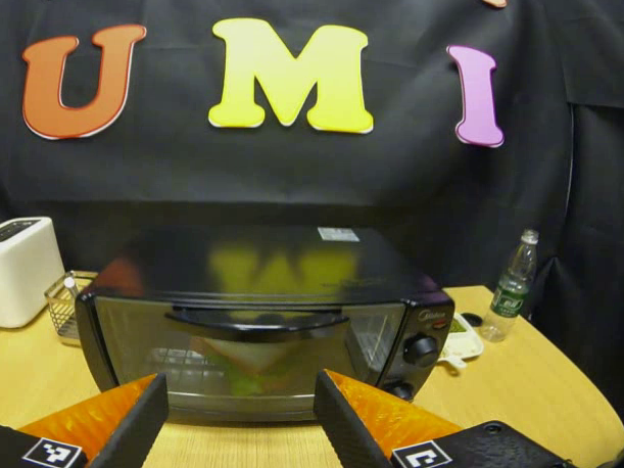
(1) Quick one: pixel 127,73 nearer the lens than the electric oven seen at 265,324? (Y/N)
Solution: N.
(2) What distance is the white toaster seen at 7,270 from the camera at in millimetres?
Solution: 303
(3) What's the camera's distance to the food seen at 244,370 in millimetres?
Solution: 249
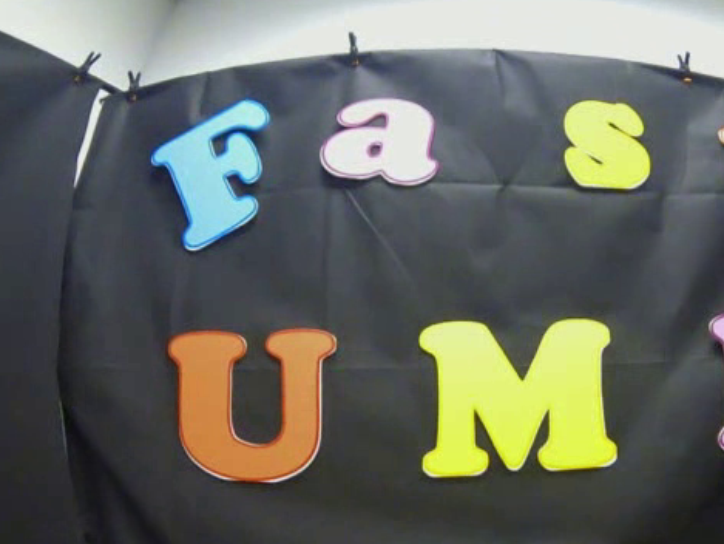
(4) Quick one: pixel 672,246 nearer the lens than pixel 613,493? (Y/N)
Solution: N.
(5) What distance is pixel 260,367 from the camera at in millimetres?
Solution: 782
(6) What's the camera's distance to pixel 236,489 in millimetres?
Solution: 719
